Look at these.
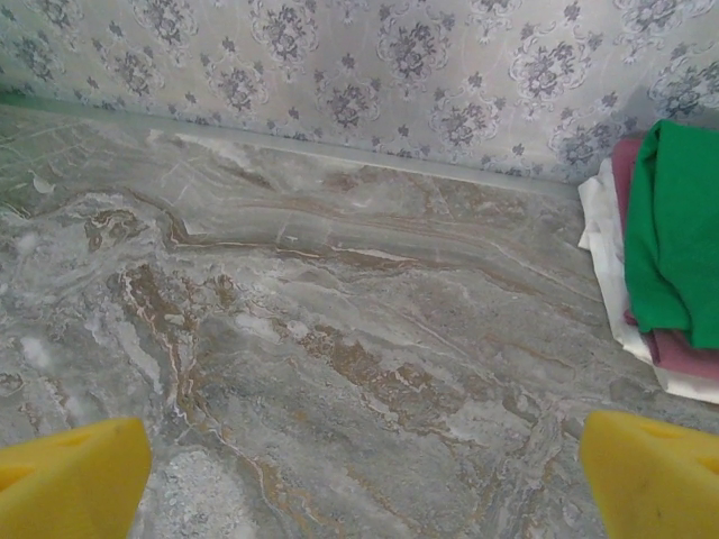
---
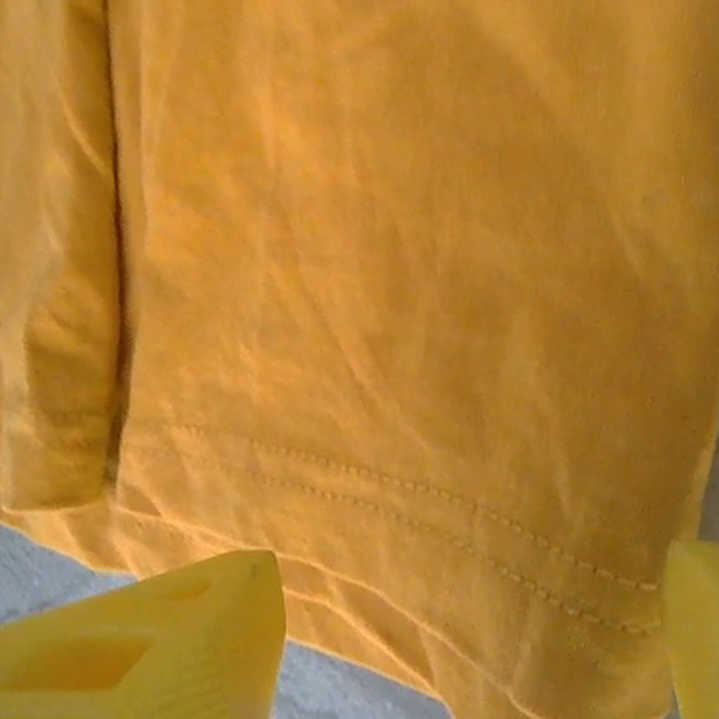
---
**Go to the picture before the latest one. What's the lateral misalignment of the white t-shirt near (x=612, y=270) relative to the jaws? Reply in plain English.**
About 20.1 cm to the right.

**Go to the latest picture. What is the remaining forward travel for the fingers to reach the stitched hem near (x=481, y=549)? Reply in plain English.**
It's 1.9 cm.

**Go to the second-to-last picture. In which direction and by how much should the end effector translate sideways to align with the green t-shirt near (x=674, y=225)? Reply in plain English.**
Maybe 22.7 cm to the right.

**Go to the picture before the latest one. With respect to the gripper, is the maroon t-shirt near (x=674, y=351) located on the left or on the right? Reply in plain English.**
Should be right.

